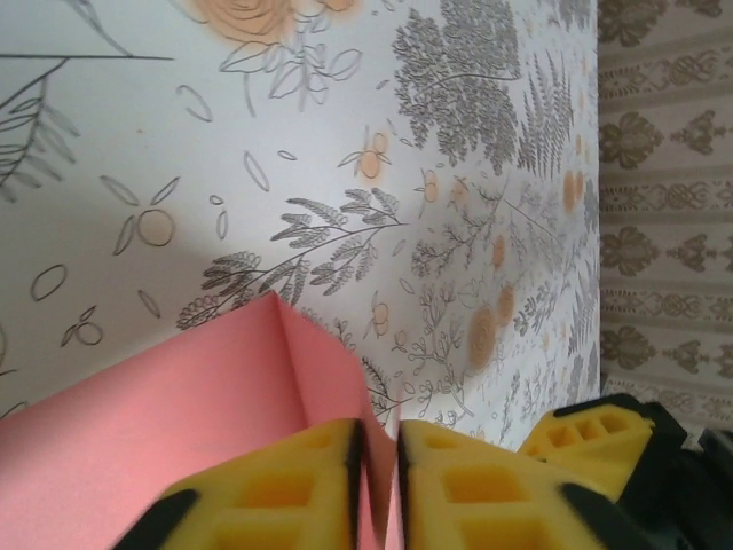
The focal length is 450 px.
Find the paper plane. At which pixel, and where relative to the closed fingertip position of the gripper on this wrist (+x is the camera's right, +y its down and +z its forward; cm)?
[173,425], offset (-5.2, 0.4, 2.0)

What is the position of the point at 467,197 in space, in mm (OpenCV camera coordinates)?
(53, -43, 244)

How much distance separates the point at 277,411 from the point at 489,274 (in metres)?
0.174

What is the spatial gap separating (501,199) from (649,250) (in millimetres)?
395

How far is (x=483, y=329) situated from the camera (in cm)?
27.1

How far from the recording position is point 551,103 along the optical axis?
1.170ft

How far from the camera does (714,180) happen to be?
1.658ft

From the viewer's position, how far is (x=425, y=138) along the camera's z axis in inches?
8.12

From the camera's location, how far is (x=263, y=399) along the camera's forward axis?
13.7cm

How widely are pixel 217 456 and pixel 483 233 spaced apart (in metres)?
0.193

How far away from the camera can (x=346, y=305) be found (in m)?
0.168

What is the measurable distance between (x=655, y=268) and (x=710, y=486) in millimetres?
460

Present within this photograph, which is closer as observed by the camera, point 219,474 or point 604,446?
point 219,474

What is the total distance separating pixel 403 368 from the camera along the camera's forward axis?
202 mm

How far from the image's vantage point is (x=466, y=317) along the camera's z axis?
252mm

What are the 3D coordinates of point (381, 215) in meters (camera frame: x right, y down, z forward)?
(0.005, -0.024, 0.182)

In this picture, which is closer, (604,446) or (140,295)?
(140,295)

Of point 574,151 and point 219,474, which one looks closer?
point 219,474
